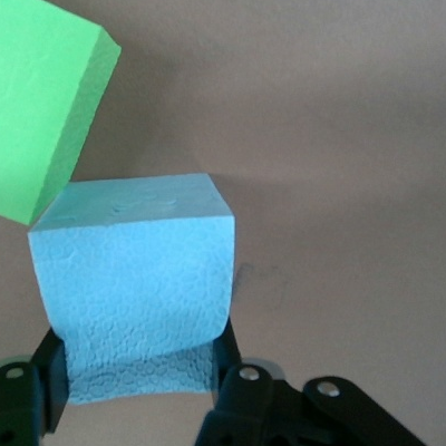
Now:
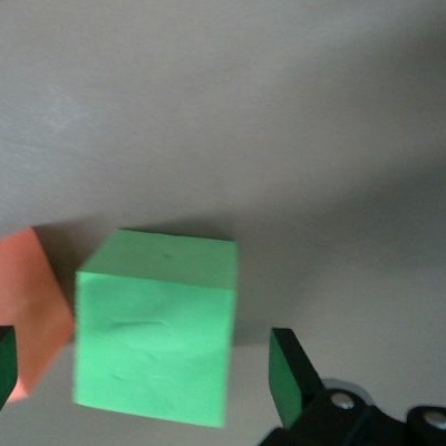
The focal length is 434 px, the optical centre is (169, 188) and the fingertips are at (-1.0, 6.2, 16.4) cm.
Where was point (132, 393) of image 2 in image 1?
out of view
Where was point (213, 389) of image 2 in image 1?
[35, 167]
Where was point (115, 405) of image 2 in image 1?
out of view
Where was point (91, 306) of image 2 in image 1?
out of view
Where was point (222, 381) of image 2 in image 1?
[50, 157]
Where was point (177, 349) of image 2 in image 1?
out of view
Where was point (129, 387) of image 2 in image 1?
out of view
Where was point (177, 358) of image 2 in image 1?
out of view
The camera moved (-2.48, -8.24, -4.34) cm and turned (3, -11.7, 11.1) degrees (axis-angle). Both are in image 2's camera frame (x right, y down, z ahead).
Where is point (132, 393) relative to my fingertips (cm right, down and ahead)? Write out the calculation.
In image 1: out of view, so can't triangulate
Depth ≈ 17.3 cm
Right of the camera = (x − centre x) × depth / focal length = (132 − 169) × 17.3 / 434 = -1.5 cm
Down from the camera = (y − centre y) × depth / focal length = (393 − 188) × 17.3 / 434 = 8.2 cm
Offset = (right, down, depth) − fingertips = (-1.5, 8.2, 17.3) − (-1.0, 6.2, 16.4) = (-0.5, 2.0, 0.9) cm
Would closing now pinch that exact spot? no
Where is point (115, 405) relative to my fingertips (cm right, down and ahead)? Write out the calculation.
In image 1: out of view, so can't triangulate
Depth ≈ 17.6 cm
Right of the camera = (x − centre x) × depth / focal length = (115 − 169) × 17.6 / 434 = -2.2 cm
Down from the camera = (y − centre y) × depth / focal length = (405 − 188) × 17.6 / 434 = 8.8 cm
Offset = (right, down, depth) − fingertips = (-2.2, 8.8, 17.6) − (-1.0, 6.2, 16.4) = (-1.2, 2.6, 1.2) cm
Would closing now pinch that exact spot? no
